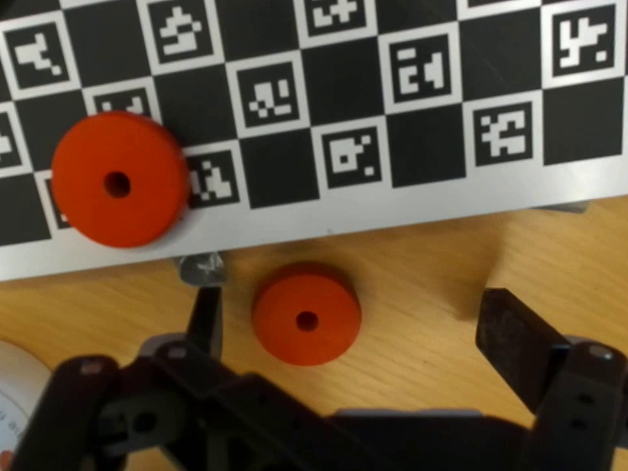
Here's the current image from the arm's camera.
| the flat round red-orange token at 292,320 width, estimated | 3.6 centimeters |
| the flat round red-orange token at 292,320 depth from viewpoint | 16.0 centimeters |
